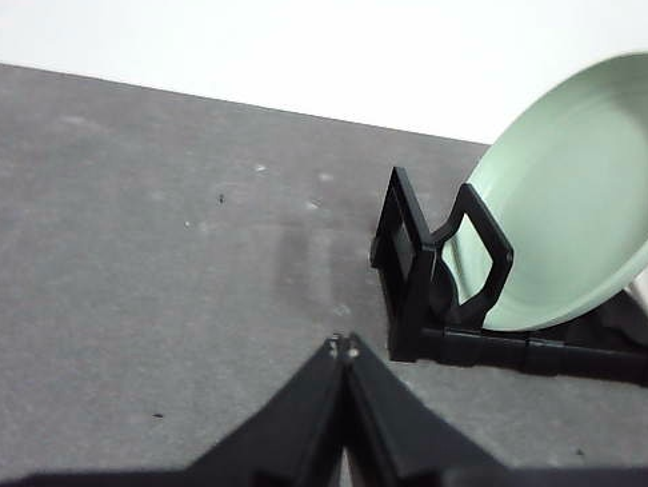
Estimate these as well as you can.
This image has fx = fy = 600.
Would you say the green plate @ x=587, y=191 is behind the spot at x=543, y=55, depth-wise, from the camera's view?
no
Let me know the depth of the spot at x=291, y=76. Measure in cm. Use a full sentence.
In this image, the depth of the spot at x=291, y=76 is roughly 72.5cm.
Need depth of the spot at x=142, y=450 from the camera. Measure in cm. Use a full sentence.
The scene depth at the spot at x=142, y=450 is 27.0cm.
Camera-to-rack @ x=467, y=312 range (cm)? Use a full sentence.
Relative to the camera, the rack @ x=467, y=312 sits at a depth of 36.9cm.
How much more distant from the viewpoint is the spot at x=424, y=90 than the spot at x=336, y=199 (cm)? Use a full sentence.
Along the optical axis, the spot at x=424, y=90 is offset behind the spot at x=336, y=199 by 20.0cm.
